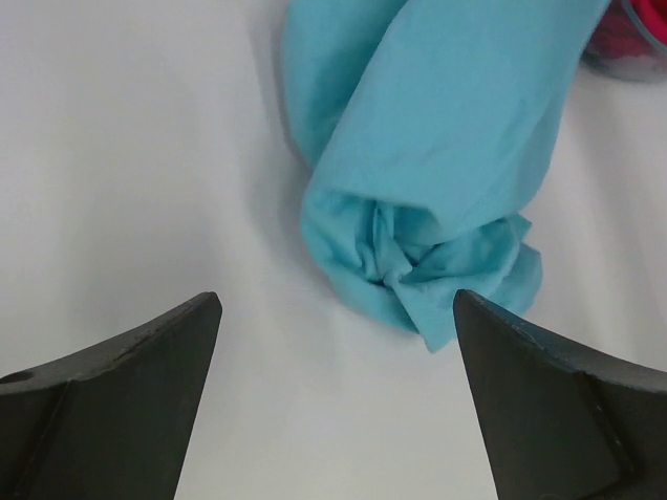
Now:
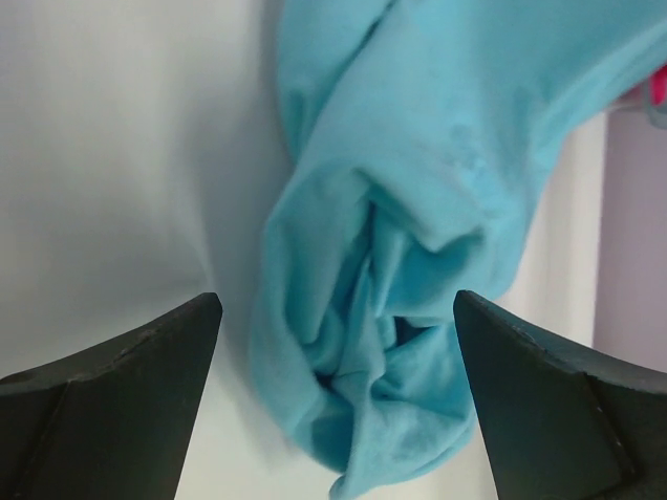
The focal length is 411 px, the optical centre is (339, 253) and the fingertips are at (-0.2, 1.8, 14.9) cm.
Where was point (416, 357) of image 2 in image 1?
[451, 248]
